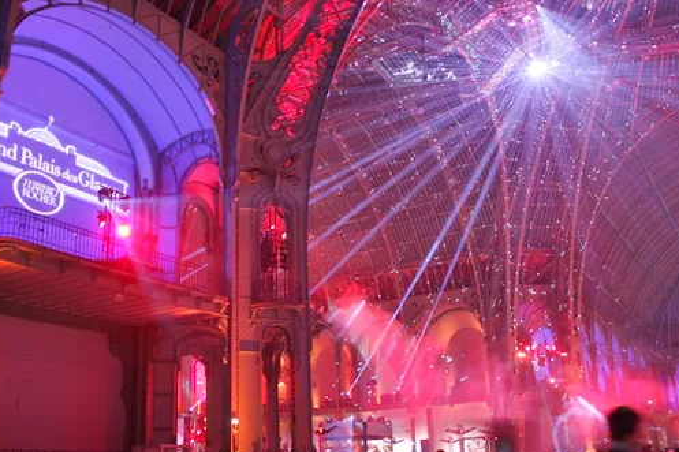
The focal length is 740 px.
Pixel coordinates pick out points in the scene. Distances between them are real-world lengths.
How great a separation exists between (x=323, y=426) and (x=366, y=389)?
13.8m

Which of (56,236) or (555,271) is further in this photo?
(555,271)

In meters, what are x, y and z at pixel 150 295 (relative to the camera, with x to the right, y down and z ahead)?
(-4.88, 1.81, 19.02)

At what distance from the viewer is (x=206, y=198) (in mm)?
24063

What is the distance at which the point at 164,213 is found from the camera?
2309 cm

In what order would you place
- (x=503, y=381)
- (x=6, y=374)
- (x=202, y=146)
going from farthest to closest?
(x=503, y=381), (x=202, y=146), (x=6, y=374)

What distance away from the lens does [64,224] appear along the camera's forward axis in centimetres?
1956

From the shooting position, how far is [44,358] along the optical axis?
777 inches

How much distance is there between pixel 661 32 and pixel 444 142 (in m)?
11.9

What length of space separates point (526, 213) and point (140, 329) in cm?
2637

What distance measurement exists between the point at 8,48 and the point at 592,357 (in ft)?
134

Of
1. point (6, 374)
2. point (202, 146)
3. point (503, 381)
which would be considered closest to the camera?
point (6, 374)

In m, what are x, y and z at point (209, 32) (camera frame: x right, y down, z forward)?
(-3.82, -5.71, 21.68)

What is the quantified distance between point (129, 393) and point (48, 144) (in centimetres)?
760

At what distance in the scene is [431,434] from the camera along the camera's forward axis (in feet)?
141

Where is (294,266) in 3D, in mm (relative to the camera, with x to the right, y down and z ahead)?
(-1325, 1201, 21697)

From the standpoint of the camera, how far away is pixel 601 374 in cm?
5022

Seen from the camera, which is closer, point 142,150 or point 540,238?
point 142,150

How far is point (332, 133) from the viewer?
39305 mm

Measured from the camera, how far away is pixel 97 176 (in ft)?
71.4

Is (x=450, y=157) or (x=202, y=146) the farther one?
(x=450, y=157)

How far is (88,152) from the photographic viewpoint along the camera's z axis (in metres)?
21.6

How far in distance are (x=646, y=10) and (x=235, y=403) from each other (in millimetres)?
26025
